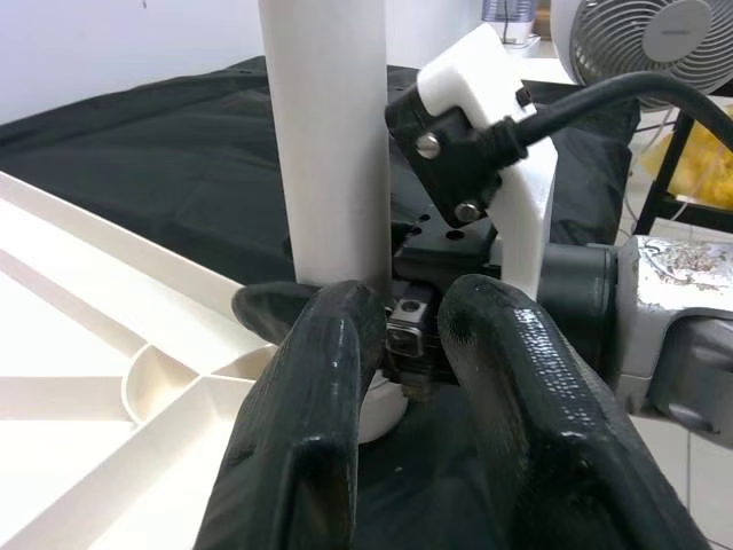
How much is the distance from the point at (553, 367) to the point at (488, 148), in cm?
6.9
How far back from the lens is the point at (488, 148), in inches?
4.6
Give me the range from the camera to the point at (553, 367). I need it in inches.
2.5
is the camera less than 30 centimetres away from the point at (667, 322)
yes
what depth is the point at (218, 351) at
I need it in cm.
22.0
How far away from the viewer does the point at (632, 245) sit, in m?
0.144
